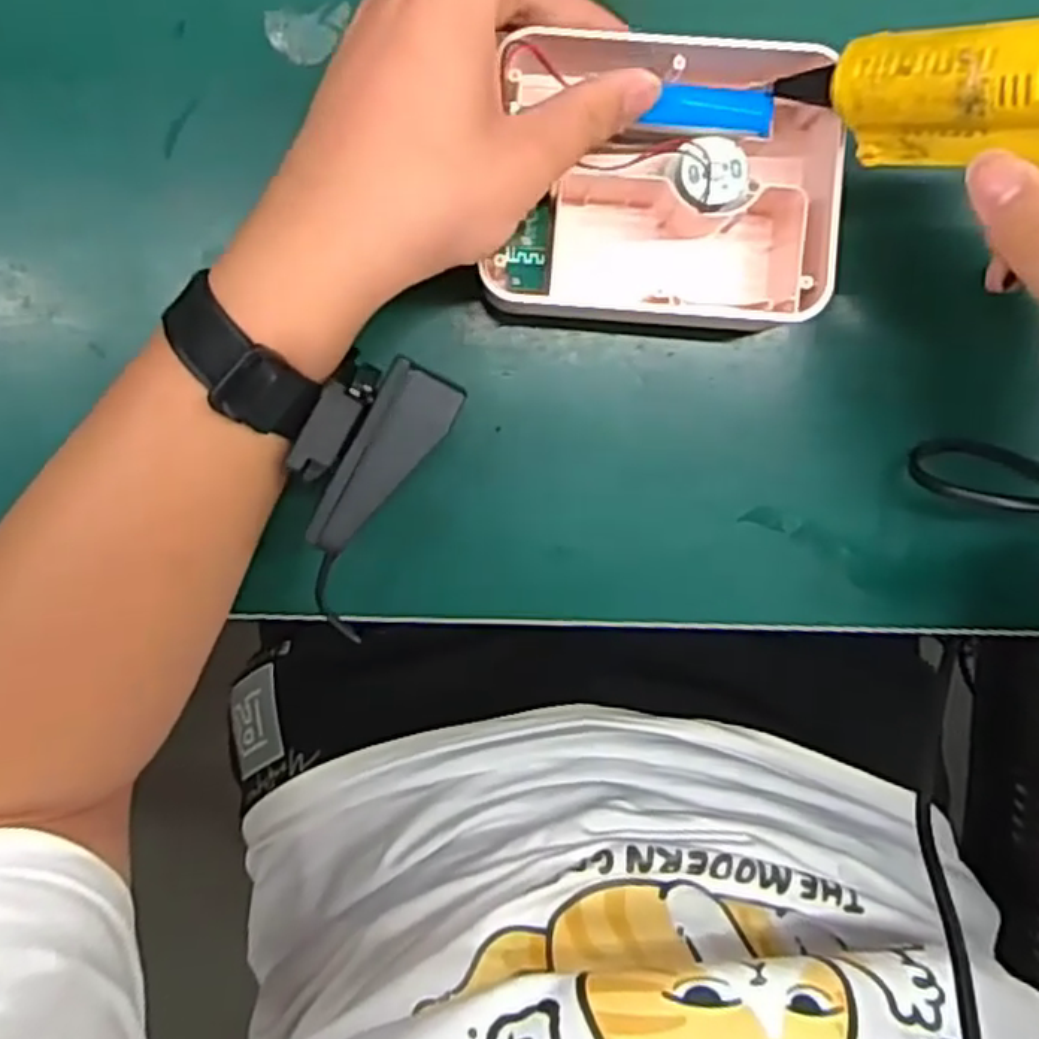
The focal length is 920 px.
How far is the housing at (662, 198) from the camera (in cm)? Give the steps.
Edges: (479, 264), (836, 262)
Real size ≈ 13.3 cm
Apparent size = √((836 − 479)² + (264 − 262)²) = 357 px
Distance = focal length × real size / apparent size = 920 × 13.3 / 357 = 34.3 cm
